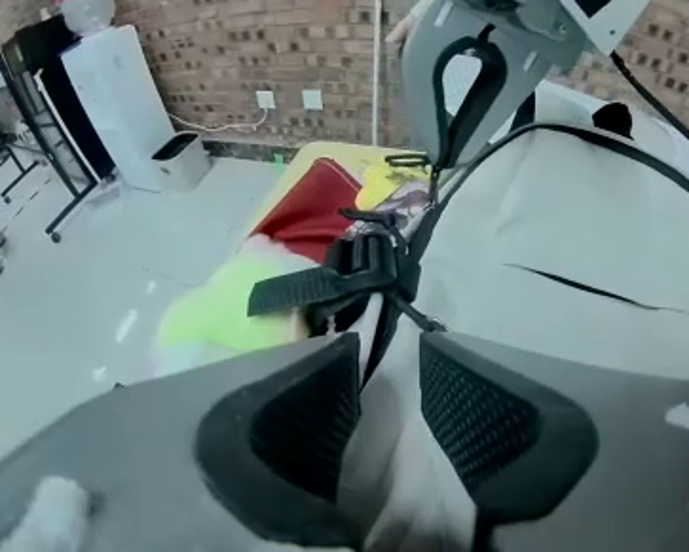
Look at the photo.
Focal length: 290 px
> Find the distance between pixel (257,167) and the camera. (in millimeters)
1486 mm.
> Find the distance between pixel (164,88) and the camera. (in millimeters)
1244 mm.
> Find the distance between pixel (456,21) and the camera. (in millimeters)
109 mm.
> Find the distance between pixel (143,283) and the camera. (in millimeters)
1187 mm.
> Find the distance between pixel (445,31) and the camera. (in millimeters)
114 mm.
